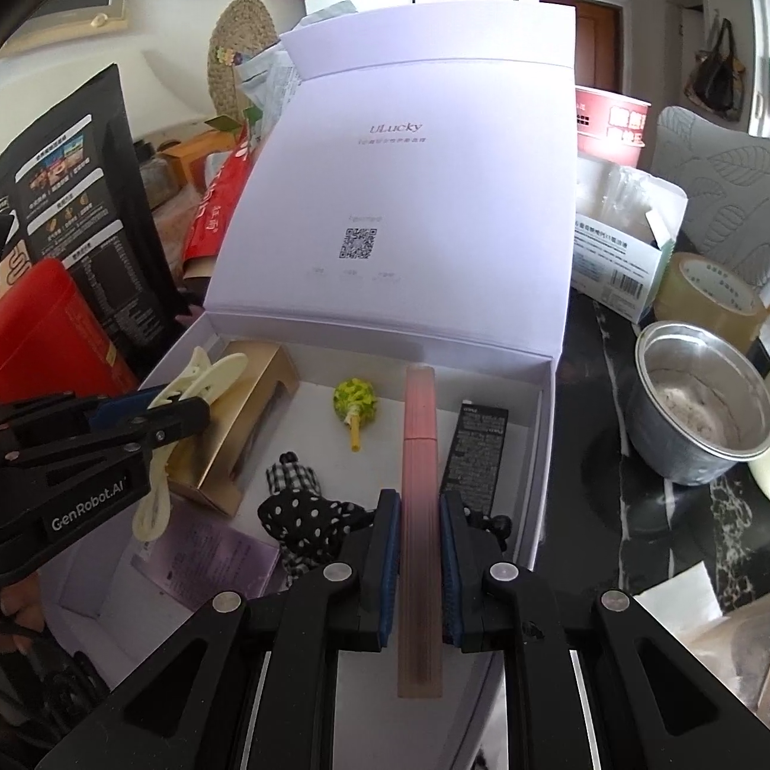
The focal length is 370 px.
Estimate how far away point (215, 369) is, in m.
0.17
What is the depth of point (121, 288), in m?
0.21
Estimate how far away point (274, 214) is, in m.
0.20
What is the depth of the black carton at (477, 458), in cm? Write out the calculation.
Physical size ≈ 2.5 cm
Opposite edges: (448, 454), (501, 463)
Size in the image = √((501 - 448)² + (463 - 454)²) = 54 px
Depth = focal length × physical size / size in the image = 370 × 2.5 / 54 = 17.1 cm
